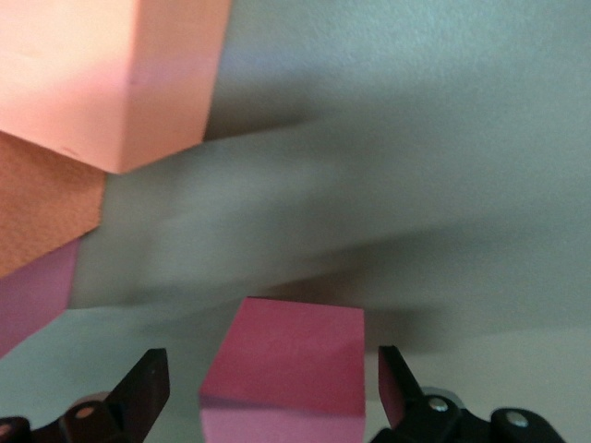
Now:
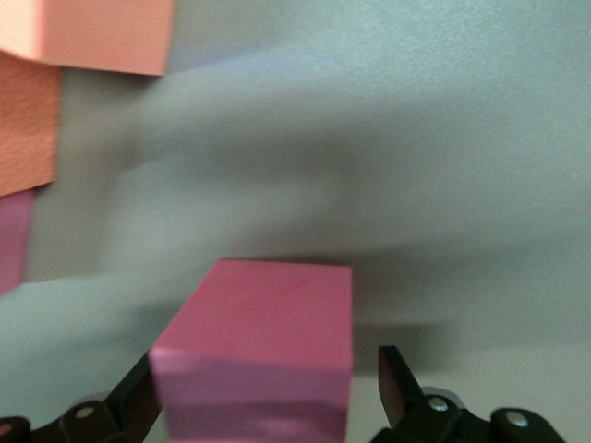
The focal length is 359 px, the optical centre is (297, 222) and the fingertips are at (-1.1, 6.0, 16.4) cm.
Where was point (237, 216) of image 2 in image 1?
[264, 257]
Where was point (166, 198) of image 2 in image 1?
[201, 242]
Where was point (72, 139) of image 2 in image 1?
[117, 190]
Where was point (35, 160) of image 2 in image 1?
[86, 210]
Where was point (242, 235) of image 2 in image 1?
[267, 273]
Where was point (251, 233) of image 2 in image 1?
[275, 272]
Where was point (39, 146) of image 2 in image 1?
[90, 199]
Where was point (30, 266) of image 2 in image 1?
[75, 295]
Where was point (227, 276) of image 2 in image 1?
[255, 317]
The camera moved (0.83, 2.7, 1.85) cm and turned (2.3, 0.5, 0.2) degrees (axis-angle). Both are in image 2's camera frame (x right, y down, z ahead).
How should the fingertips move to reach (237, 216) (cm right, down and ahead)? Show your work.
In image 1: (264, 257)
Lens distortion: small
With the camera's turn undone = (264, 257) rotated by (-2.3, -0.5, -0.2) degrees = (261, 272)
Disparity in y = 272 - 216 = 56 px
Pixels from centre = 272 - 222 = 50 px
Depth = (focal length * move down - pixels from centre * move ahead) / disparity = (359 * 2.7 - 50 * 1.85) / 56 = (969.3 - 92.5) / 56 = 876.8 / 56 = 15.7 cm
Right of the camera = (x - centre x) * depth / focal length = (237 - 297) * 15.7 / 359 = -2.6 cm
Down from the camera = (y - centre y) * depth / focal length = (216 - 222) * 15.7 / 359 = -0.3 cm
Offset = (right, down, depth) - fingertips = (-2.6, -0.3, 15.7) - (-1.1, 6.0, 16.4) = (-1.5, -6.3, -0.7) cm
Is that point where the fingertips would close? no
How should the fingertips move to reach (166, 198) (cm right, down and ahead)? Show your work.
In image 1: (201, 242)
Lens distortion: small
With the camera's turn undone = (201, 242) rotated by (-2.3, -0.5, -0.2) degrees = (197, 257)
Disparity in y = 257 - 198 = 59 px
Pixels from centre = 257 - 222 = 35 px
Depth = (focal length * move down - pixels from centre * move ahead) / disparity = (359 * 2.7 - 35 * 1.85) / 59 = (969.3 - 64.75) / 59 = 904.55 / 59 = 15.3 cm
Right of the camera = (x - centre x) * depth / focal length = (166 - 297) * 15.3 / 359 = -5.6 cm
Down from the camera = (y - centre y) * depth / focal length = (198 - 222) * 15.3 / 359 = -1.0 cm
Offset = (right, down, depth) - fingertips = (-5.6, -1.0, 15.3) - (-1.1, 6.0, 16.4) = (-4.5, -7.0, -1.1) cm
Is that point where the fingertips would close? no
